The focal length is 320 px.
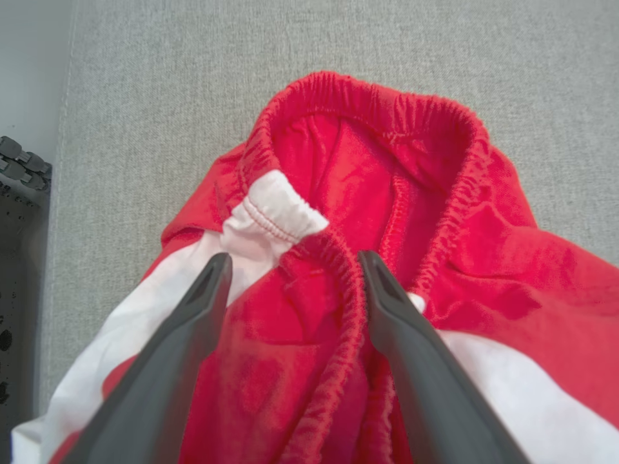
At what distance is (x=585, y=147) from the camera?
161 mm

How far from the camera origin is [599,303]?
4.16 inches

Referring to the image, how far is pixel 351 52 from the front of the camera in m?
0.151

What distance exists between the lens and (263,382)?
9.6 centimetres

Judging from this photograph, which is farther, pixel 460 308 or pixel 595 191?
pixel 595 191

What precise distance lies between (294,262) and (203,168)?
0.213ft

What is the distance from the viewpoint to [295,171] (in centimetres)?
13.2

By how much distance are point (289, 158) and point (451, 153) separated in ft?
0.200

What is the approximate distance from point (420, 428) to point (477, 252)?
0.237ft

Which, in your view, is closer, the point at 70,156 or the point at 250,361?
the point at 250,361

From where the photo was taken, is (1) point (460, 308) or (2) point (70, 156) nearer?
(1) point (460, 308)

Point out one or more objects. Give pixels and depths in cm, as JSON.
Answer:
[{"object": "gathered elastic waistband", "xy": [388, 96], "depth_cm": 11.3}]

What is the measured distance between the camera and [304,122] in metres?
0.135

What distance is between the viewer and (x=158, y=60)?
0.149m

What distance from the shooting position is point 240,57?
0.483 ft

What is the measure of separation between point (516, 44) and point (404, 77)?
0.067 m

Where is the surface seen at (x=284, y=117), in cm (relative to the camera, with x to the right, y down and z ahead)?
(-1.0, -4.6, 12.7)

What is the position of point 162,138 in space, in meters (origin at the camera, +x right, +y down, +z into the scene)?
(-0.068, -0.044, 0.142)
